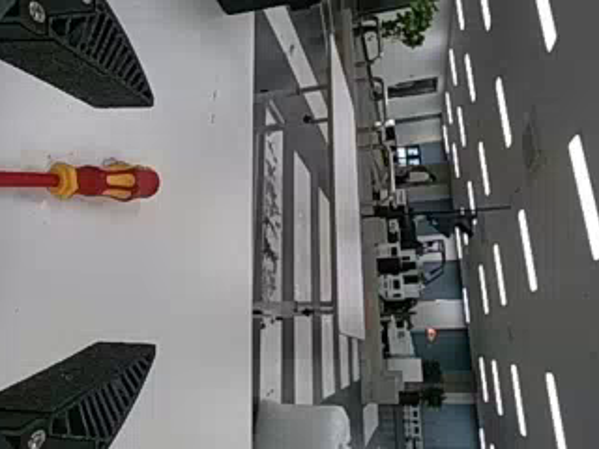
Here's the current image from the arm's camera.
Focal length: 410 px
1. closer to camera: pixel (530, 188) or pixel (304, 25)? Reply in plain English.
Pixel (304, 25) is closest.
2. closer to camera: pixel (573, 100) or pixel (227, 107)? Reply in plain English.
Pixel (227, 107) is closest.
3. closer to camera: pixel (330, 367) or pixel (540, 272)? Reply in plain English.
Pixel (330, 367) is closest.
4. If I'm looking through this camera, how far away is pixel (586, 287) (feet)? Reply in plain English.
It's 13.8 feet away.
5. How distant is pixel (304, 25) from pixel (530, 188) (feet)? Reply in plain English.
Best guess: 13.0 feet.
